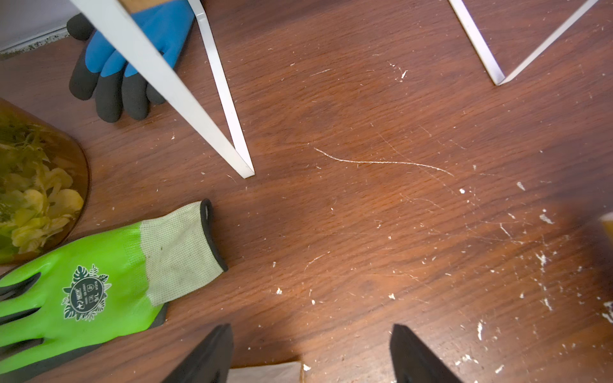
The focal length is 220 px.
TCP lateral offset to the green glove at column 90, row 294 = 7.5 in to the left
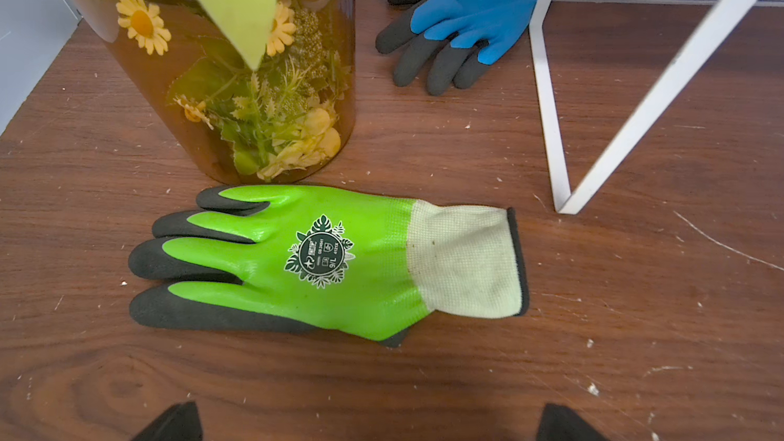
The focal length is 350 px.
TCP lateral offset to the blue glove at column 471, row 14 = 3.9 in to the right
